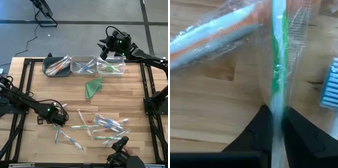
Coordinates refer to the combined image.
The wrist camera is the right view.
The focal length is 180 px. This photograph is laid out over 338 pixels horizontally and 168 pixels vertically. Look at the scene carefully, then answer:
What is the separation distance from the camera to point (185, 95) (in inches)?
4.32

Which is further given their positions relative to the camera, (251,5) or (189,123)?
(189,123)

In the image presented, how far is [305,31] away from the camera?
96mm

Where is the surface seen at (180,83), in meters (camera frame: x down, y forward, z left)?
(0.000, 0.107, 0.043)

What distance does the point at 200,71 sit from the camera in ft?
0.34

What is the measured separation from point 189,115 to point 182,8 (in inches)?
2.46

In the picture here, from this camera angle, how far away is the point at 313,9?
0.09 m

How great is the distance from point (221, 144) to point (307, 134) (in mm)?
72

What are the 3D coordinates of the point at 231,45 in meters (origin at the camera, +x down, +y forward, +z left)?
(-0.021, 0.099, 0.012)

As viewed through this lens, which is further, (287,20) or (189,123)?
(189,123)

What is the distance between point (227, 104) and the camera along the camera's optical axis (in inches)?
4.40

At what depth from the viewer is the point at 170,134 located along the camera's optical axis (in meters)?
0.12

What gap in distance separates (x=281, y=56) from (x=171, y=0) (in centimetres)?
6.3

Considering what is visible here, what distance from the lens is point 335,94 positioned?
100 millimetres

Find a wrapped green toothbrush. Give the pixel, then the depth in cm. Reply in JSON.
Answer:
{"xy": [277, 53], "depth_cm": 9.6}

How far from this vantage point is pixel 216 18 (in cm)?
9.4

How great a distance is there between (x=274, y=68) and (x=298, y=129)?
40 millimetres
